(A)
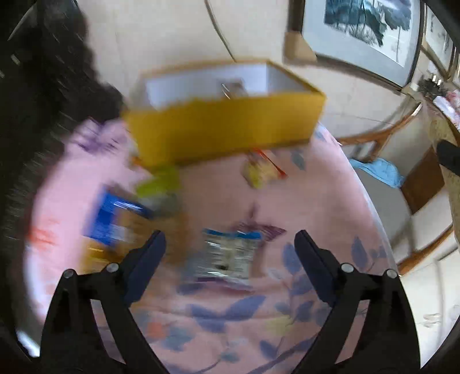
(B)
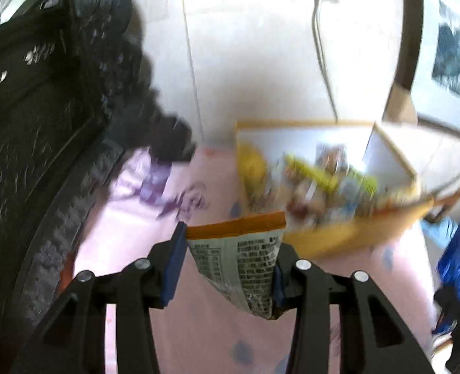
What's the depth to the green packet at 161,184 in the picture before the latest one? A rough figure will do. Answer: About 257mm
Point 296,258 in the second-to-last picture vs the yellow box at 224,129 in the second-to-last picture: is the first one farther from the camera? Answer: No
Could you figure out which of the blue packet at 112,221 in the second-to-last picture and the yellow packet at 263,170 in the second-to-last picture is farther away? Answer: The yellow packet
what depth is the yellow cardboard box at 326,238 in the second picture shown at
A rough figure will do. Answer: About 216mm
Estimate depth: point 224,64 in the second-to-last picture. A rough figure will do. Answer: About 357mm
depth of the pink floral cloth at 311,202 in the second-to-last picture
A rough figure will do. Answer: About 260mm
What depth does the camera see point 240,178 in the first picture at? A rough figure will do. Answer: About 287mm
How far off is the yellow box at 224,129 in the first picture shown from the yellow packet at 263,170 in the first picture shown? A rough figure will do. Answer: About 84mm
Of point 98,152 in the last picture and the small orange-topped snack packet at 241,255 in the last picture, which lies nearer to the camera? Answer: The small orange-topped snack packet at 241,255 in the last picture
